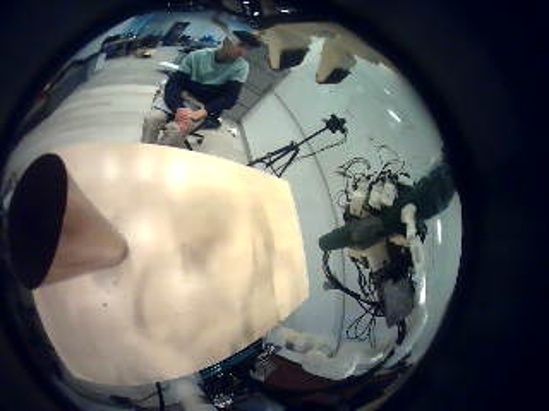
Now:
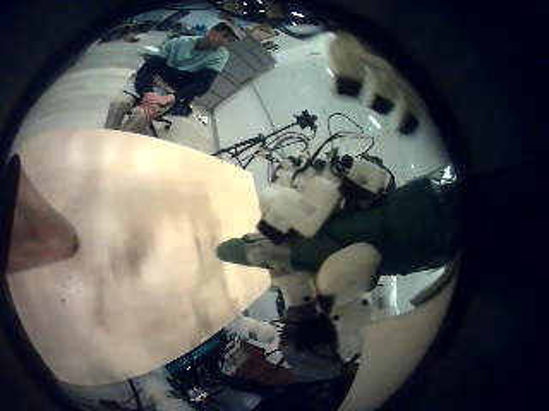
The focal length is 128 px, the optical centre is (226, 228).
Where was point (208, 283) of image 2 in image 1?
[250, 292]
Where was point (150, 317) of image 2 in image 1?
[192, 323]
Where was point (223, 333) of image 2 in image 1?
[260, 342]
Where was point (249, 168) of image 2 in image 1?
[284, 177]
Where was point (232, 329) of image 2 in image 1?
[269, 339]
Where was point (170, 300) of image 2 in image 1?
[214, 307]
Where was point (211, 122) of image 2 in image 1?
[241, 133]
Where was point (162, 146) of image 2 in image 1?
[204, 160]
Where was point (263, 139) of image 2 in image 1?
[295, 147]
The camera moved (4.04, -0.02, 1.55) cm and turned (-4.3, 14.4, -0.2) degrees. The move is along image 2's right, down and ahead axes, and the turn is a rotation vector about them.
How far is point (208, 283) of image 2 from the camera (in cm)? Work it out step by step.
In image 1: (250, 292)
Lens distortion: too large to triangulate
Estimated depth ≈ 45.1 cm
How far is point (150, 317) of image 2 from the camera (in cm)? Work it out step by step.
In image 1: (192, 323)
Lens distortion: too large to triangulate
Estimated depth ≈ 27.9 cm
